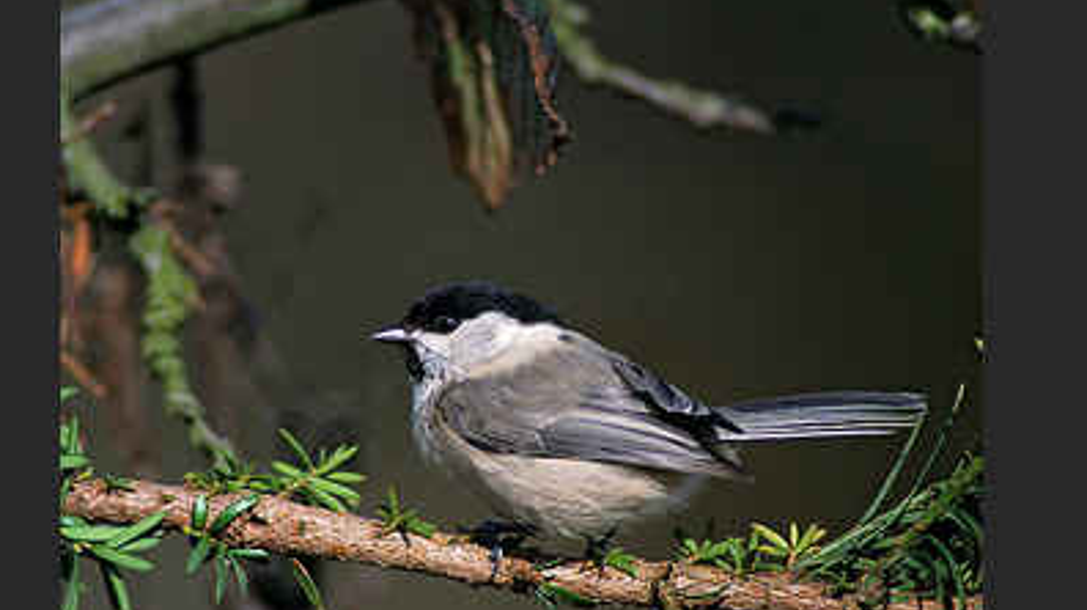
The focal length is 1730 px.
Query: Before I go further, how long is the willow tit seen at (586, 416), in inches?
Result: 4.6 inches
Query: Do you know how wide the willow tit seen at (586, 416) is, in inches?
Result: 1.6 inches
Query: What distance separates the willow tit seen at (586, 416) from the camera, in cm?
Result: 37.0 centimetres
